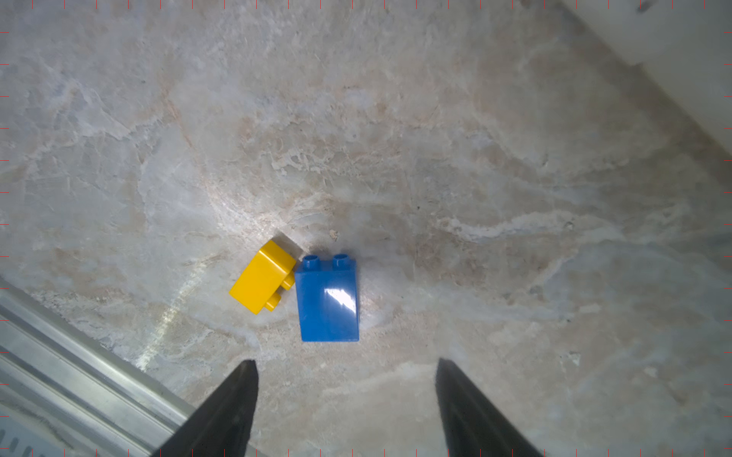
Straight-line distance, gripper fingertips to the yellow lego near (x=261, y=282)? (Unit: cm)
6.4
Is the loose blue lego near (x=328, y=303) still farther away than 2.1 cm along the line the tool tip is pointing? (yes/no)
yes
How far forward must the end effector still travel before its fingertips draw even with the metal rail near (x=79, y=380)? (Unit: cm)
5.5
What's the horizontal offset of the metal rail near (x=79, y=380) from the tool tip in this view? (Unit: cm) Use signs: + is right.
-18.6
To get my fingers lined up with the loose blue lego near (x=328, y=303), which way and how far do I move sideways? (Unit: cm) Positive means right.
-0.9
